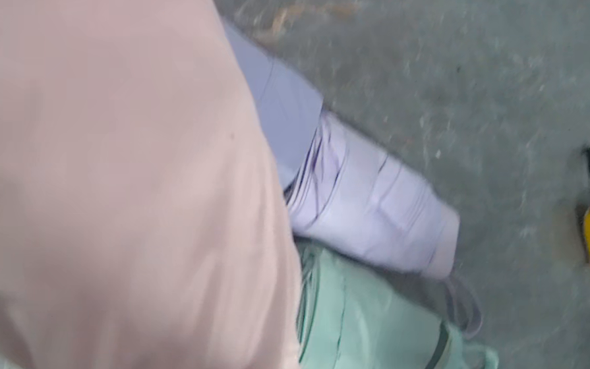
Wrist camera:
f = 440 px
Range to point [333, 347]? 0.267 m, roughly.
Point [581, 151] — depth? The camera is 0.550 m from point [581, 151].
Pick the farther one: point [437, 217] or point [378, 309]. Farther: point [437, 217]
